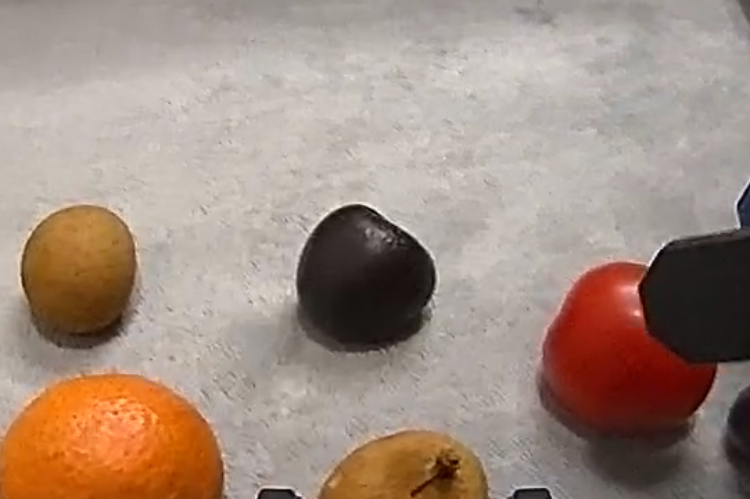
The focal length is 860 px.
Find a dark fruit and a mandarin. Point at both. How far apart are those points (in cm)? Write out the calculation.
Dark fruit: at (365, 276), depth ≈ 16.4 cm
Mandarin: at (110, 474), depth ≈ 11.7 cm
Offset across the image ≈ 4.6 cm
Depth offset = 16.4 - 11.7 = 4.7 cm
Straight-line distance = sqrt(offset across the image^2 + depth offset^2) = sqrt(4.6^2 + 4.7^2) = 6.6 cm
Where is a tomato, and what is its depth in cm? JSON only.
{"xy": [609, 373], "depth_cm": 14.9}
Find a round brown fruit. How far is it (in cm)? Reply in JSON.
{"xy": [79, 268], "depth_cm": 16.0}
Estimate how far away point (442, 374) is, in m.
0.168
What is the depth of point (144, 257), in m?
0.183
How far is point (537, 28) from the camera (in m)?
0.256
